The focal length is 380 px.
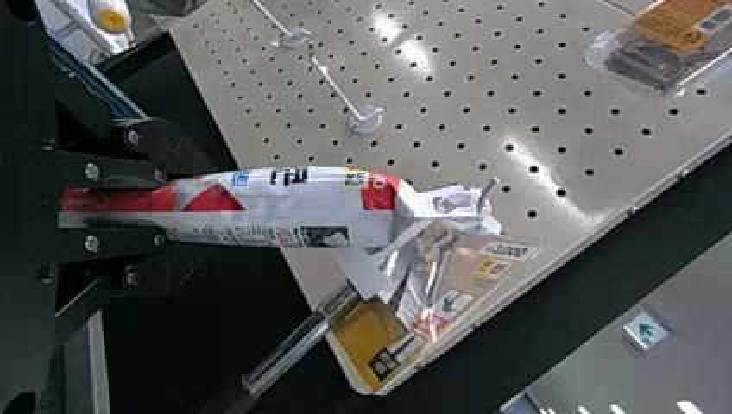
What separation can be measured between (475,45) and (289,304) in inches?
12.44

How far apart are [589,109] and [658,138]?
56 millimetres

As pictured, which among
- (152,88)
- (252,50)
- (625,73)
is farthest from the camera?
(152,88)

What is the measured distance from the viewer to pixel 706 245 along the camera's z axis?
266 mm

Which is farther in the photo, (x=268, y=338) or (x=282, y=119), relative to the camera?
(x=282, y=119)

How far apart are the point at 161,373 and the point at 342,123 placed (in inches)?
11.20

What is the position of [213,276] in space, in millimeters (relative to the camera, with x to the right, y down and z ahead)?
(-152, 69, 357)

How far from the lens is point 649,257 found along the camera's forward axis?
27.1 centimetres

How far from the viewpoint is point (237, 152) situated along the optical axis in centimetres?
40.9

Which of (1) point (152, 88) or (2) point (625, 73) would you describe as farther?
(1) point (152, 88)

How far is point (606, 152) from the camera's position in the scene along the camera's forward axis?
0.983 ft

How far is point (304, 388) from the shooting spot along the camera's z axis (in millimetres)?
287

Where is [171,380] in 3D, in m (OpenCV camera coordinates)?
(-0.172, 0.151, 0.319)

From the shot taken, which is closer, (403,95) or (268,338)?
(268,338)

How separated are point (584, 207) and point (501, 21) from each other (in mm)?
228

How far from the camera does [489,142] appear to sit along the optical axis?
33.1 cm

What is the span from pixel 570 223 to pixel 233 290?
29.1 cm

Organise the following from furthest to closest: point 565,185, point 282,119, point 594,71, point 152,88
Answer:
1. point 152,88
2. point 282,119
3. point 594,71
4. point 565,185

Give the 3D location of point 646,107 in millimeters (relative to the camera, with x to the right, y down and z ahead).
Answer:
(228, -81, 308)

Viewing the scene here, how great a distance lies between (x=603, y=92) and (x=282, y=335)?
0.35 metres

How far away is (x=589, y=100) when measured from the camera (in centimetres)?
32.5

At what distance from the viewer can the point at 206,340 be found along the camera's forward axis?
0.33 m

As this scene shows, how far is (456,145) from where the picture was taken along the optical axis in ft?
1.11
